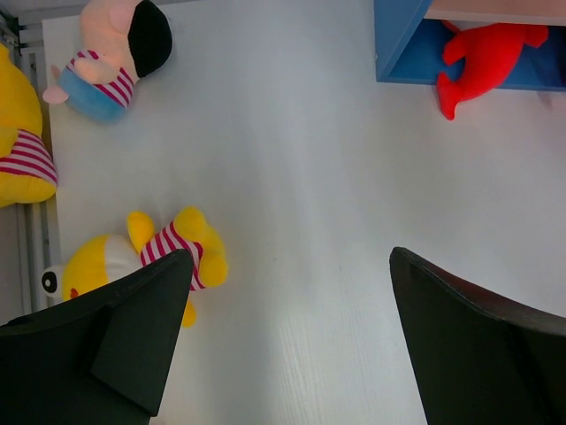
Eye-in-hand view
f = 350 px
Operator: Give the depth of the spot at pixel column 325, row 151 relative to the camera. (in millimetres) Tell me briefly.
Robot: Somewhere near 479 millimeters.
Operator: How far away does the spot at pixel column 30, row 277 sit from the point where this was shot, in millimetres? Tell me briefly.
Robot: About 449 millimeters from the camera.
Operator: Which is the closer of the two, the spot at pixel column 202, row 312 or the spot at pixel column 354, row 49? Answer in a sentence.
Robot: The spot at pixel column 202, row 312 is the nearer one.
